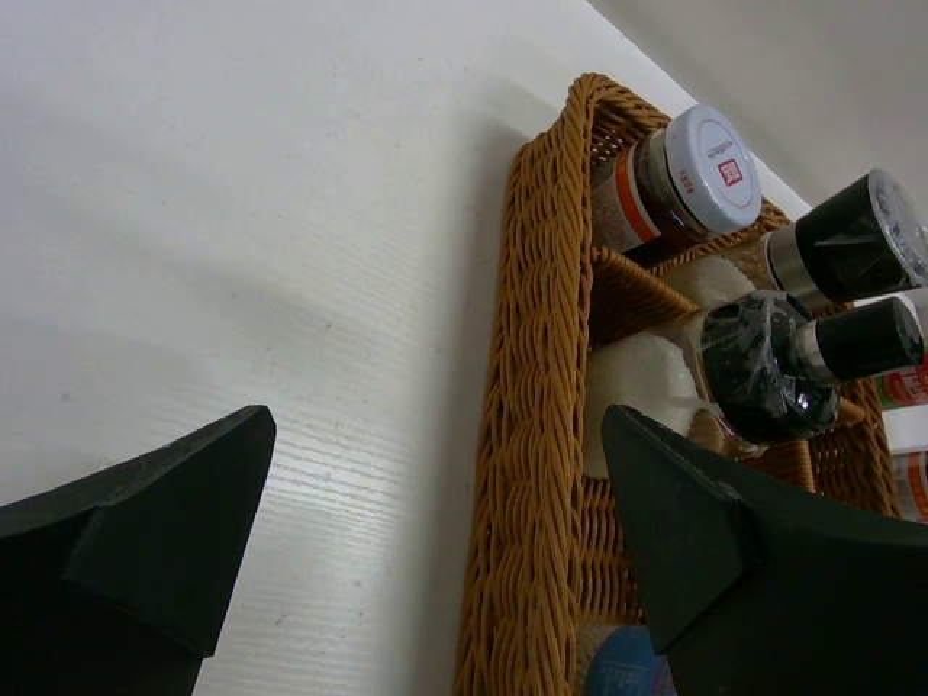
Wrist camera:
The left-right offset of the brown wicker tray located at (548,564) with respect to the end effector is 0.04 m right.
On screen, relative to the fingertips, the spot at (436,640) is lower.
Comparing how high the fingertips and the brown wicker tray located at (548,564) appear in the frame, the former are higher.
